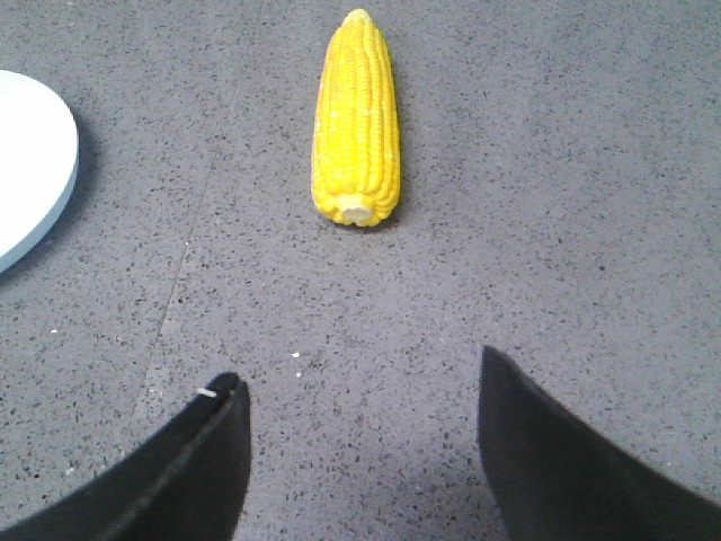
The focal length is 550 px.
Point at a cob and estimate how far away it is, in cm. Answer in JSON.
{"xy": [356, 140], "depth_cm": 30.8}
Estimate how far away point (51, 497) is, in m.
0.25
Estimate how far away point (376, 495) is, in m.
0.25
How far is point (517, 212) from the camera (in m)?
0.34
